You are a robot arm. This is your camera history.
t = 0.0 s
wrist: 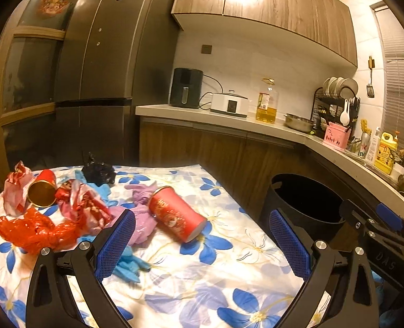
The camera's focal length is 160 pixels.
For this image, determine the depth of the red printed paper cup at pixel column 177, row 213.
0.228 meters.

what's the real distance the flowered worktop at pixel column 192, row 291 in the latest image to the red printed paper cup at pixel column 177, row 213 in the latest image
0.116 meters.

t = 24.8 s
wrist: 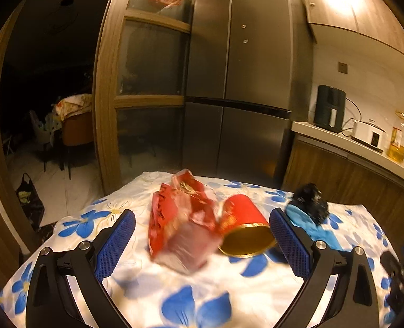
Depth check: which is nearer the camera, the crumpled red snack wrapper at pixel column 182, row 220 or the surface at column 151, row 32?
The crumpled red snack wrapper at pixel column 182, row 220.

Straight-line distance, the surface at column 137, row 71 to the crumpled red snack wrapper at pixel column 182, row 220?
1.011 meters.

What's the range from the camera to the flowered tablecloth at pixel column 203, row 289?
0.141 meters.

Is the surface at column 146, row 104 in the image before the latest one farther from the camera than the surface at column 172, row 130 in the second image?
No.

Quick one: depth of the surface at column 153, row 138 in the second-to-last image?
0.903 meters.

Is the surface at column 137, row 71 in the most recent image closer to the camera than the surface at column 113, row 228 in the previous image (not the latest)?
No.

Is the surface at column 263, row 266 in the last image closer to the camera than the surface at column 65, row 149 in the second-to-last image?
Yes.

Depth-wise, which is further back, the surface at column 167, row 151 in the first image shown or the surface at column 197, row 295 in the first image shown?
The surface at column 167, row 151 in the first image shown.

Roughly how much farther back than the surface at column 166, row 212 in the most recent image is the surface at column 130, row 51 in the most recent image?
0.561 meters.

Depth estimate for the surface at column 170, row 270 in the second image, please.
0.160 meters.

